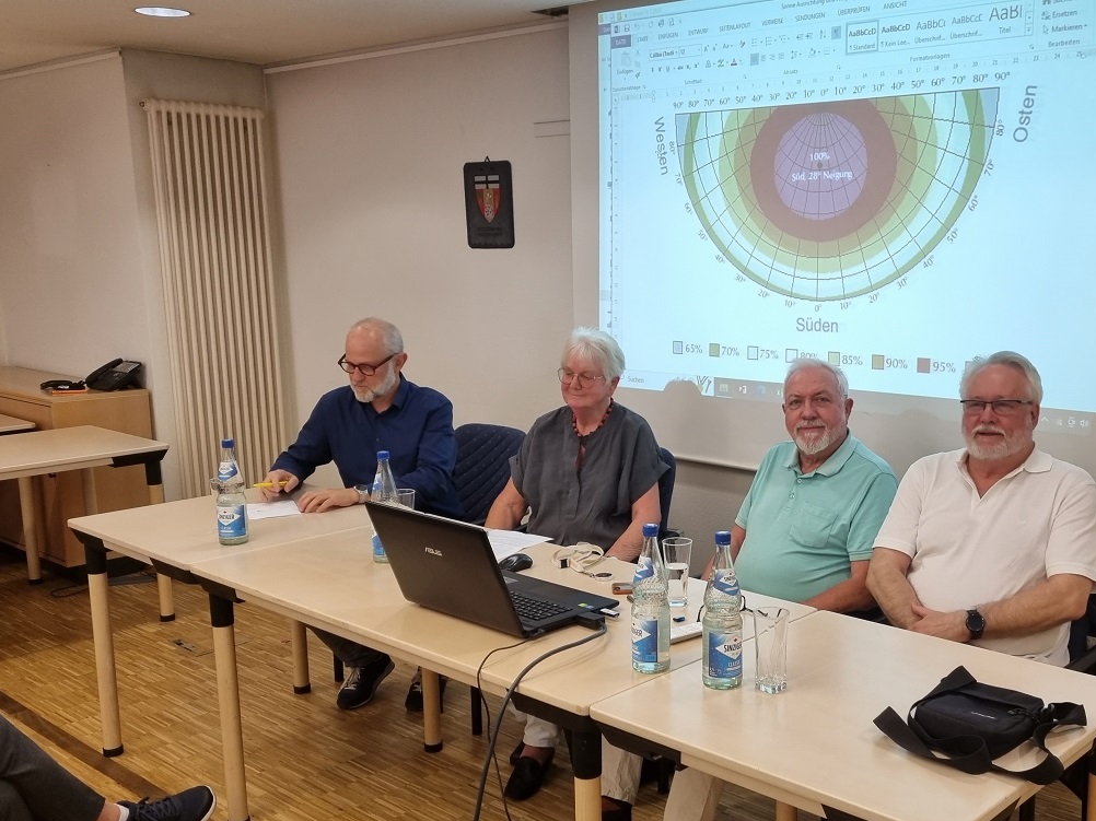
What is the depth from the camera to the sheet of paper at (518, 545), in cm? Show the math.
Edges: (498, 561), (551, 538)
Actual span across the view ≈ 15.2 cm
Span in the image = √((551 − 498)² + (561 − 538)²) = 58 px
Focal length ≈ 1070 px
Depth = focal length × actual span / span in the image = 1070 × 15.2 / 58 = 280.4 cm
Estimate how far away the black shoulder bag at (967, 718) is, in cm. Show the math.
Edges: (881, 711), (1065, 769)
Actual span across the view ≈ 29.2 cm
Span in the image = √((1065 − 881)² + (769 − 711)²) = 193 px
Depth = focal length × actual span / span in the image = 1070 × 29.2 / 193 = 161.9 cm
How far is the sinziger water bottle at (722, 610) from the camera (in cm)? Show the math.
Edges: (723, 531), (722, 689)
Actual span across the view ≈ 27.3 cm
Span in the image = √((723 − 722)² + (689 − 531)²) = 158 px
Depth = focal length × actual span / span in the image = 1070 × 27.3 / 158 = 184.9 cm
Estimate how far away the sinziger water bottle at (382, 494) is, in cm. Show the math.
Edges: (382, 450), (386, 563)
Actual span across the view ≈ 29.9 cm
Span in the image = √((386 − 382)² + (563 − 450)²) = 113 px
Depth = focal length × actual span / span in the image = 1070 × 29.9 / 113 = 283.1 cm
